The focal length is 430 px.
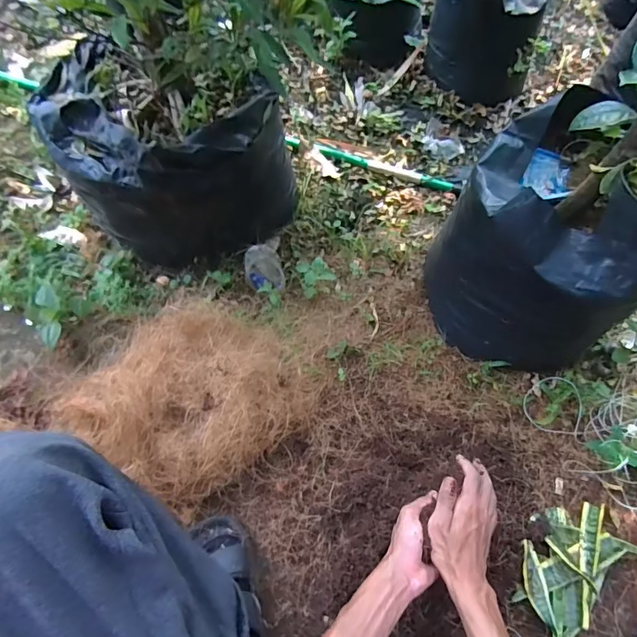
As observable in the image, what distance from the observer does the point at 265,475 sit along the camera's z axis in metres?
0.643

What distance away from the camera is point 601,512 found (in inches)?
22.46

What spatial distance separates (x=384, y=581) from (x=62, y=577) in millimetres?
290

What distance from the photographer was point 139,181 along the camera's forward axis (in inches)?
27.02

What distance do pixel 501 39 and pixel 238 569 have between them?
1239 millimetres

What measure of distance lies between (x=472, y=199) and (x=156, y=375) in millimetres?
535

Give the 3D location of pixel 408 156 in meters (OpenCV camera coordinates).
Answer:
(0.227, -0.389, 1.081)

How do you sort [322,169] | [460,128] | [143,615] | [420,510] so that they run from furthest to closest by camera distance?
[460,128], [322,169], [420,510], [143,615]

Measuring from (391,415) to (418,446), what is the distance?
0.073 meters

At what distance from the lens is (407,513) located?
1.491 ft

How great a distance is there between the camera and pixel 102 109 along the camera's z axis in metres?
0.764

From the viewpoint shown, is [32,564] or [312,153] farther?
[312,153]

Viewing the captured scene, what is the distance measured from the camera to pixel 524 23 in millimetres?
1033

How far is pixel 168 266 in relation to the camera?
887 millimetres

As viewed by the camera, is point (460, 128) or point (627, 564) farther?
point (460, 128)

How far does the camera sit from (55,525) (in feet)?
0.869

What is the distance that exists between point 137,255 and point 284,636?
0.716 metres

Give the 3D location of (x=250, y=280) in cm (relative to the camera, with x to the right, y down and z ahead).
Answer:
(-12.1, -6.5, 81.7)

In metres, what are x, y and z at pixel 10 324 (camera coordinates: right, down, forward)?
(-0.534, 0.019, 0.810)

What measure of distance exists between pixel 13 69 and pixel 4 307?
0.760m

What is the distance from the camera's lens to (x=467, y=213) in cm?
64.9

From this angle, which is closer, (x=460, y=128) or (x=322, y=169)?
(x=322, y=169)

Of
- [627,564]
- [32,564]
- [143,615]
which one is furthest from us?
[627,564]
